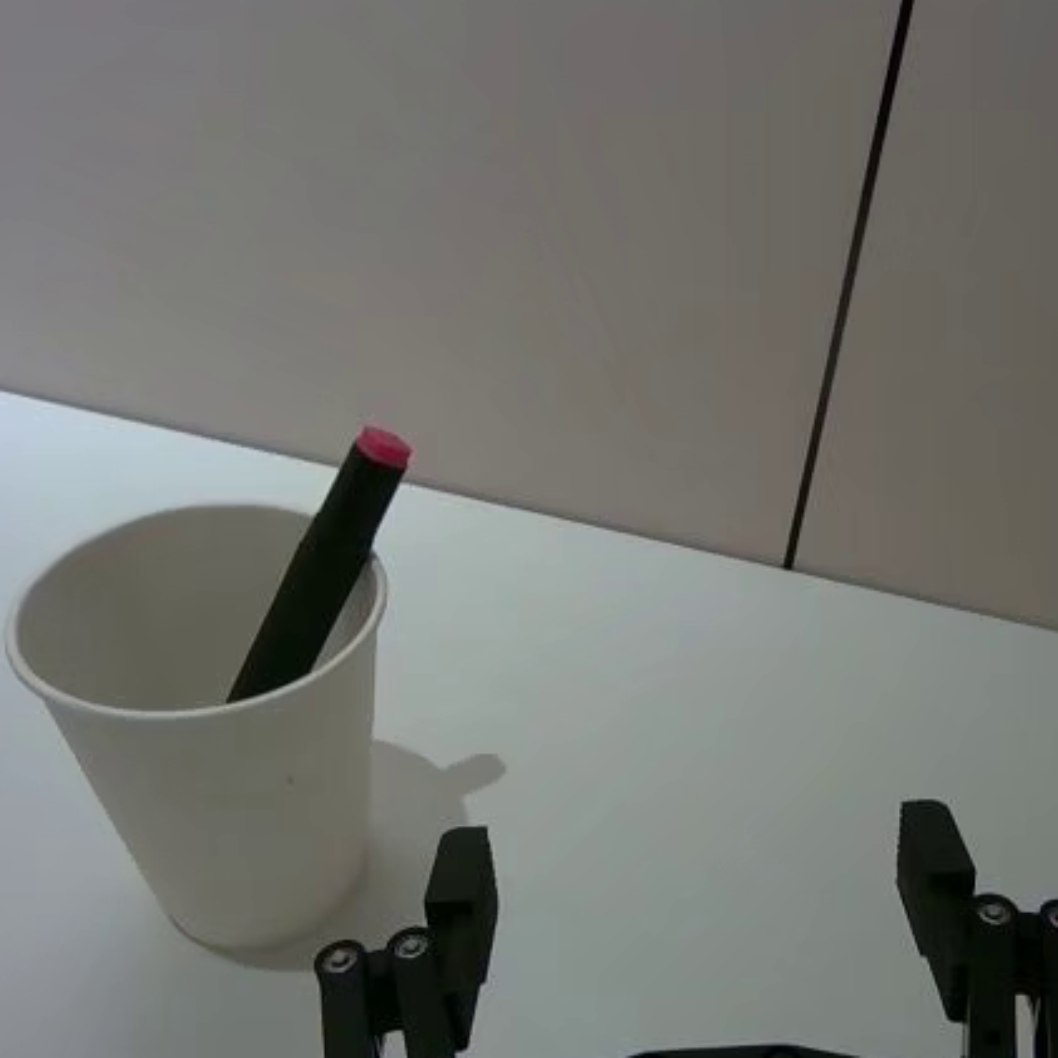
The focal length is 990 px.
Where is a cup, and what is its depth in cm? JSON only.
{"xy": [234, 802], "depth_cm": 26.6}
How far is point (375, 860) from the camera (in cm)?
34.2
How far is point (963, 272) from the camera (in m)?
0.389
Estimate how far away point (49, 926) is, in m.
0.309
